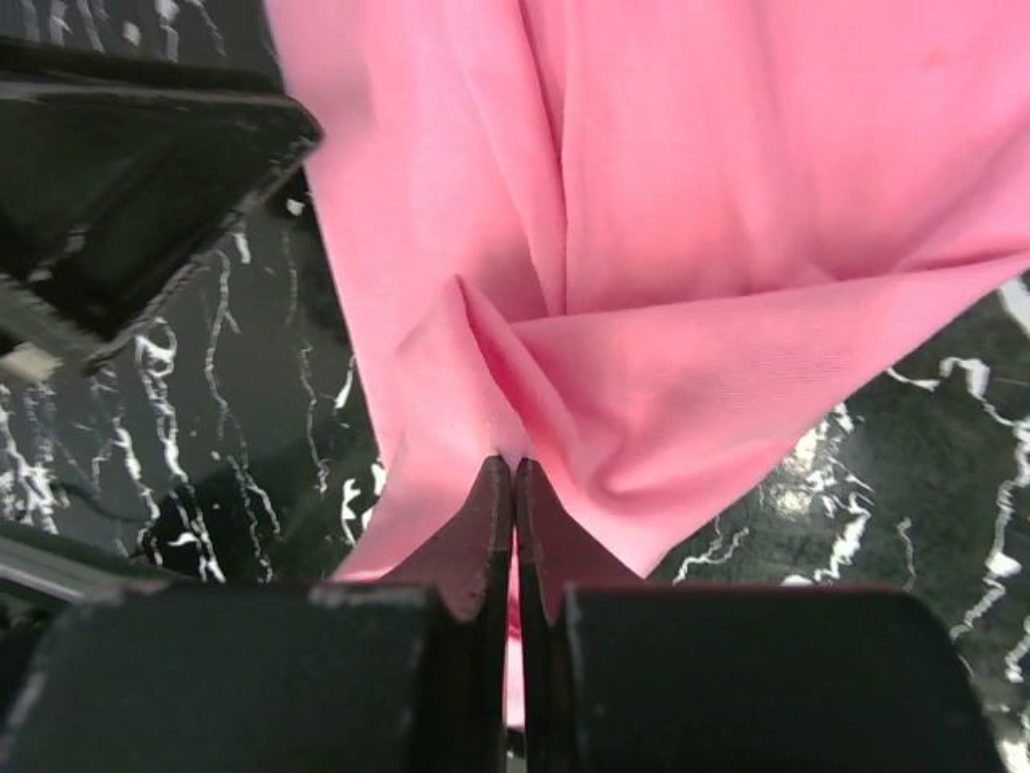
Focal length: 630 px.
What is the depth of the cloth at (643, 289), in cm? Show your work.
Actual size ≈ 19.3 cm
Edge pixels: (338, 289), (990, 289)
Size in pixels = 990 - 338 = 652 px
Depth = focal length × actual size / size in pixels = 630 × 19.3 / 652 = 18.6 cm
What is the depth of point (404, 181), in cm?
20.4
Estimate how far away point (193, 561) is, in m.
0.334
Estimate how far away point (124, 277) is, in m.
0.152
